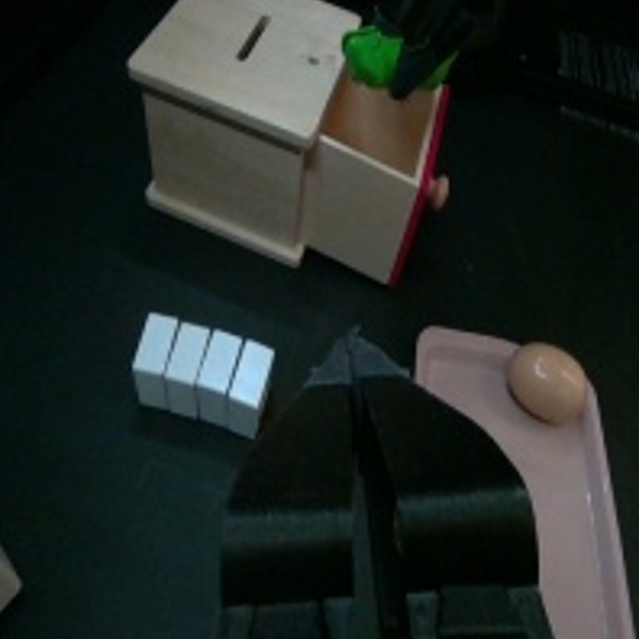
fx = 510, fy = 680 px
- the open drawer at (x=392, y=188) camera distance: 42.5 cm
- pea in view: no
